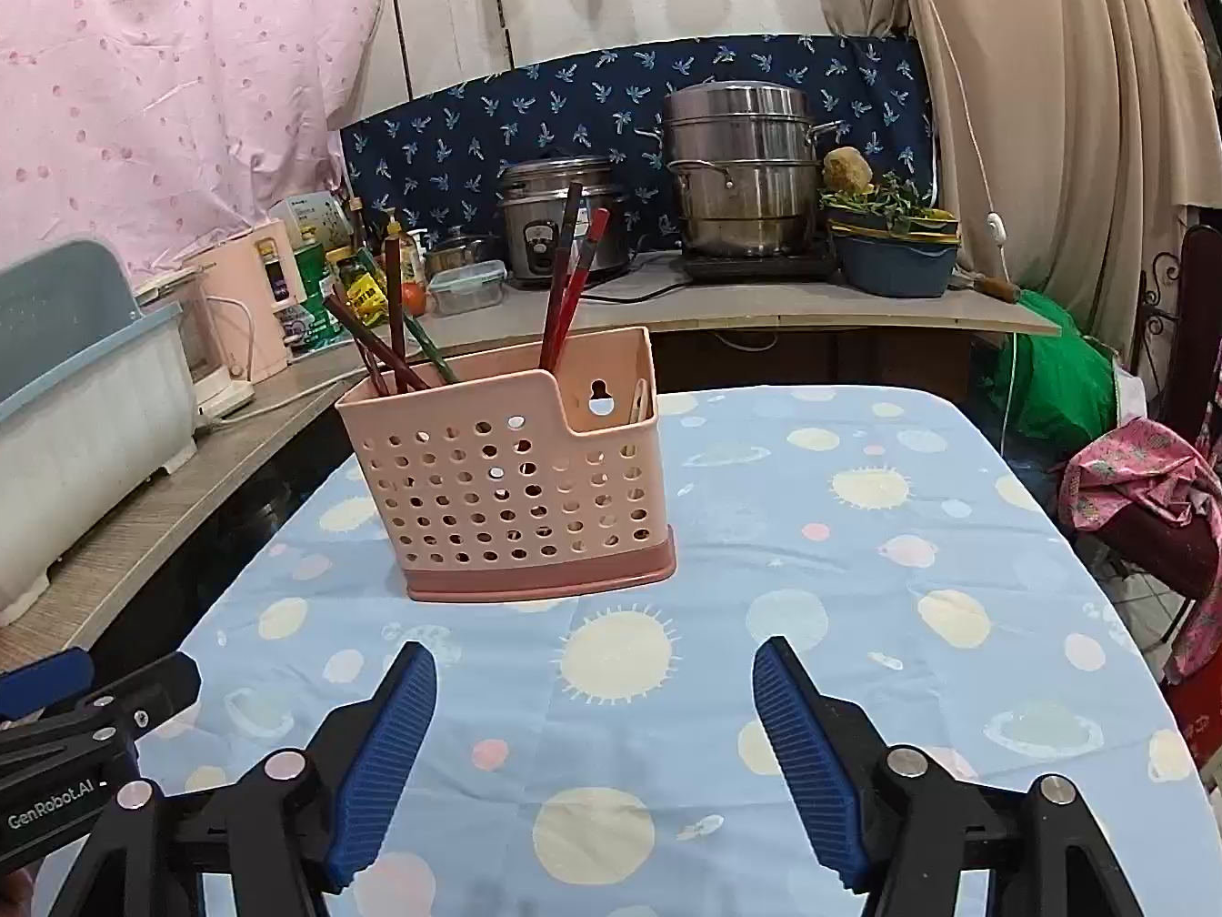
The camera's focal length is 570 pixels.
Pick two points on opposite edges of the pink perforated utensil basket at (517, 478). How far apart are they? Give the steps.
Actual size ≈ 15.9 cm
Edge pixels: (489, 351), (529, 599)
Size in pixels = √((529 - 489)² + (599 - 351)²) = 251 px
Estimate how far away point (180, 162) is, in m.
0.644
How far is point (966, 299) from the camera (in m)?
0.763
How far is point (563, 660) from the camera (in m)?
0.308
